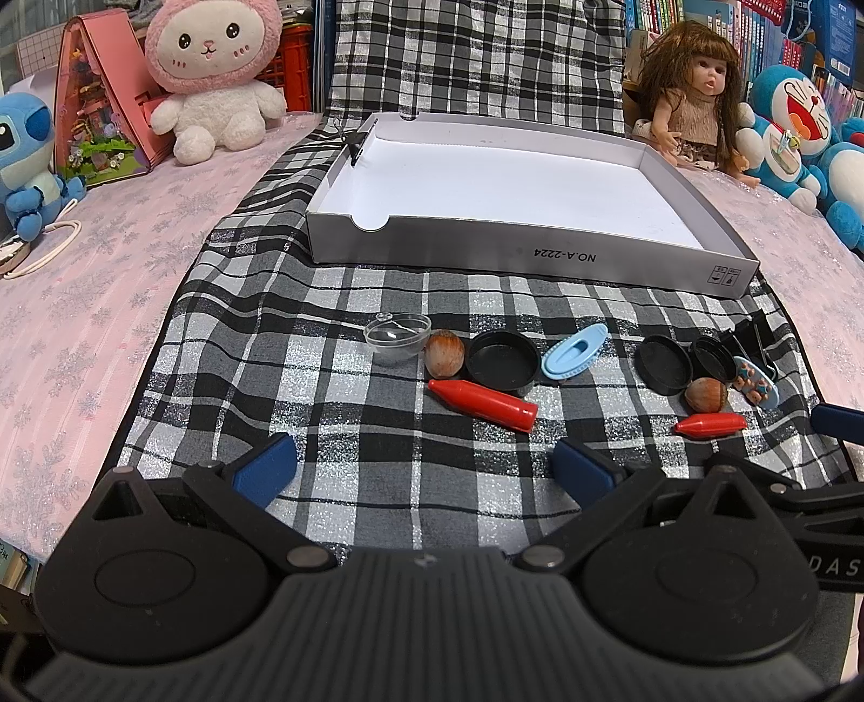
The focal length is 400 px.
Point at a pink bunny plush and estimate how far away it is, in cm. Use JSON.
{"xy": [205, 49], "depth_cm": 29.4}
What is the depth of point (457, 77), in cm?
42.6
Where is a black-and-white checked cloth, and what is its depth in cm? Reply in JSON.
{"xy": [259, 352], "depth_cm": 18.2}
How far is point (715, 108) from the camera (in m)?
0.391
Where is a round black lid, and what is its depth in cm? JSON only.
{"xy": [664, 366], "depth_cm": 18.1}
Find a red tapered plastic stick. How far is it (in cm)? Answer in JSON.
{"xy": [484, 403], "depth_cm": 15.9}
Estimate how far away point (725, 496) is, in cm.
7.0
